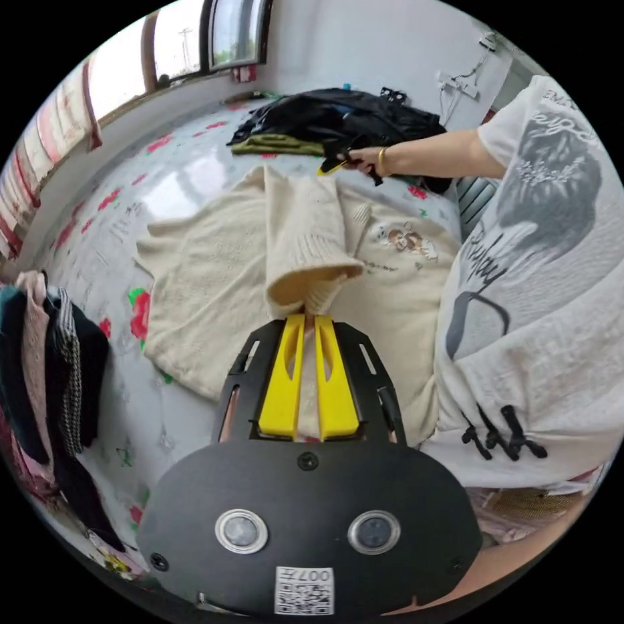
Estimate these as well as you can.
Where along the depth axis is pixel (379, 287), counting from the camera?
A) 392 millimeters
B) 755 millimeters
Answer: A) 392 millimeters
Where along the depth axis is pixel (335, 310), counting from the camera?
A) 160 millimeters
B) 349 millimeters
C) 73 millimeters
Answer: B) 349 millimeters
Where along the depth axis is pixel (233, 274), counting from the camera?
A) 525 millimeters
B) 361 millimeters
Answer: B) 361 millimeters
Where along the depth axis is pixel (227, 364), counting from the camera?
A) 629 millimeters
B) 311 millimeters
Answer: B) 311 millimeters
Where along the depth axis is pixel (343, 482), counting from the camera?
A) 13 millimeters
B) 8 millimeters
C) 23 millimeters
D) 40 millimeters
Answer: D) 40 millimeters
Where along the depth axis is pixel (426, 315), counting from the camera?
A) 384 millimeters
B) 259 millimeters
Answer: A) 384 millimeters
